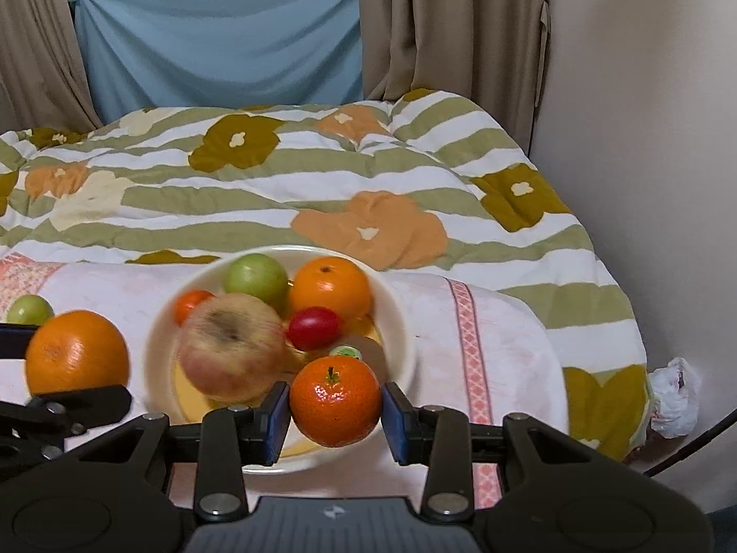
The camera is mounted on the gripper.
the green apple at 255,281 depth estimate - 29.5 cm.
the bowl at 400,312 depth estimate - 28.5 cm.
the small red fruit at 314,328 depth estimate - 25.4 cm.
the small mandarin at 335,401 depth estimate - 12.6 cm.
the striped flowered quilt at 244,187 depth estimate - 81.9 cm.
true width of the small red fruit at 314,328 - 3.5 cm.
